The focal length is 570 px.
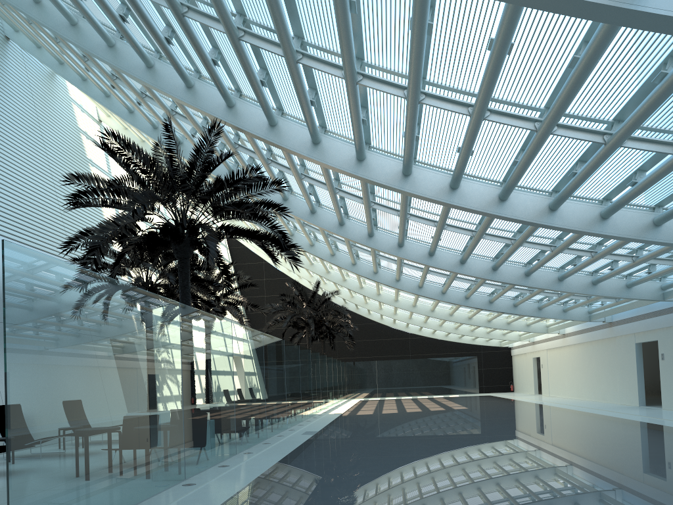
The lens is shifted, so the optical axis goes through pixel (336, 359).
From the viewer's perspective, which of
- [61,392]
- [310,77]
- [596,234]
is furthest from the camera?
[596,234]

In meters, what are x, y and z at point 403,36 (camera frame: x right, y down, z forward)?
(0.87, -4.15, 7.37)

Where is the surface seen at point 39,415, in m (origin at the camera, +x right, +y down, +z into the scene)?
(-2.61, 0.49, 5.05)

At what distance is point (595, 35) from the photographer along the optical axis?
583 centimetres

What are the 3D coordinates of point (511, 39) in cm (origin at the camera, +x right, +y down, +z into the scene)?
(190, -347, 623)

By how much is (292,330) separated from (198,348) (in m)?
33.4

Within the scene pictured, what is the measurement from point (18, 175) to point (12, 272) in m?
15.0

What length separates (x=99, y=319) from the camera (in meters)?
6.17

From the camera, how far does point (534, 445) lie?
11162 mm

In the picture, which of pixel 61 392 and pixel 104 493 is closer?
pixel 61 392

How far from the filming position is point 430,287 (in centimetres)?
2314

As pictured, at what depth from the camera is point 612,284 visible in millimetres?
16612

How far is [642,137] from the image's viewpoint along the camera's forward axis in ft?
25.9

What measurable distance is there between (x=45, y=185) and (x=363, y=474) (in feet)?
52.0

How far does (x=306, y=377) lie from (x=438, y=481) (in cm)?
1383

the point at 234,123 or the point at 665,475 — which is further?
the point at 234,123

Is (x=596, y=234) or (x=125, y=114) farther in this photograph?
(x=125, y=114)

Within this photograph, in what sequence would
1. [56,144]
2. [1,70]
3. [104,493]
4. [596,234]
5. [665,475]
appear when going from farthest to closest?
[56,144], [1,70], [596,234], [665,475], [104,493]

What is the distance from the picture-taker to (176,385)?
8.30 meters

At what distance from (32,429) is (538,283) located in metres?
14.9

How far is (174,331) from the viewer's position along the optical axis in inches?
328

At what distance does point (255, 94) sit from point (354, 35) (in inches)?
116

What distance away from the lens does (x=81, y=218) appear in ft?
67.4
